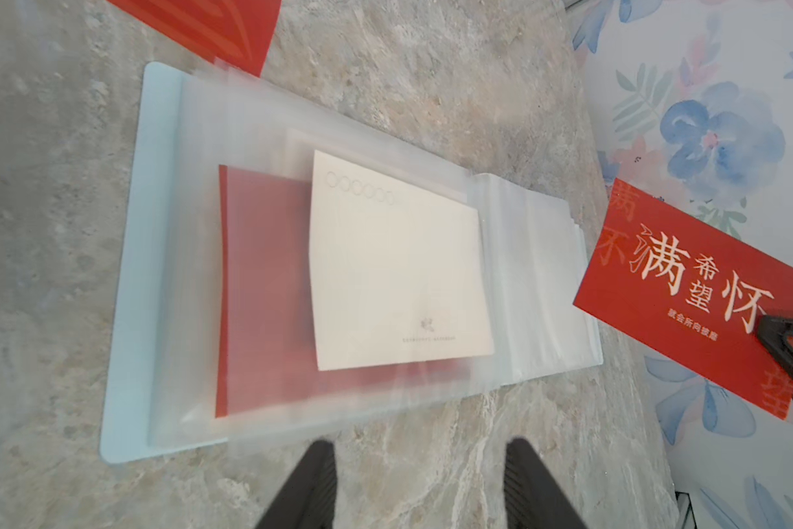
Q1. how much to nudge the hand left or right for the white-backed card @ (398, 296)
(Unit: m) Answer in a sentence.
A1. The lateral offset of the white-backed card from the gripper fingertips is 0.012 meters to the left.

Q2. Depth reading at the white-backed card in m? Answer in a sentence.
A2. The white-backed card appears at a camera distance of 0.223 meters.

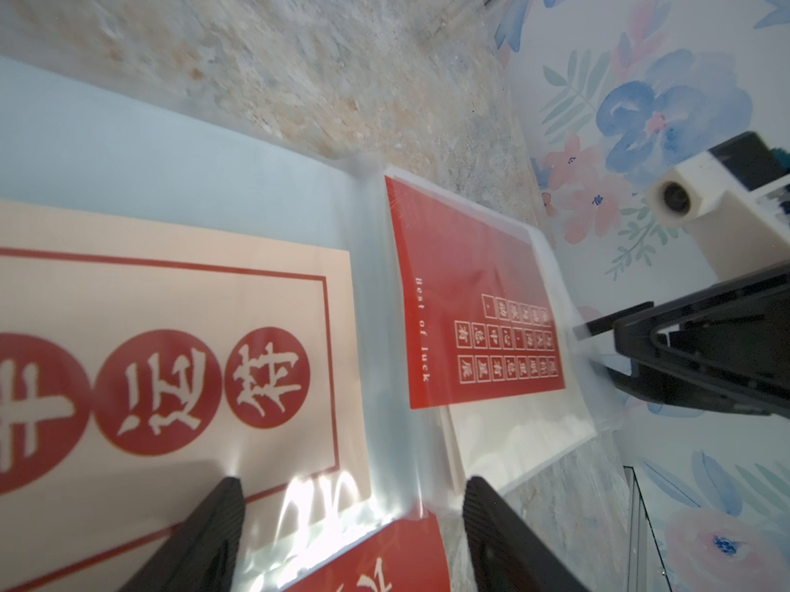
Q3. how much to nudge the hand left or right for the whitish-backed card @ (116, 360)
(Unit: m) Answer in a sentence.
A3. The lateral offset of the whitish-backed card @ (116, 360) from the gripper fingertips is 0.057 meters to the left.

Q4. Depth reading at the red card @ (478, 313) in m? Answer in a sentence.
A4. The red card @ (478, 313) appears at a camera distance of 0.162 meters.

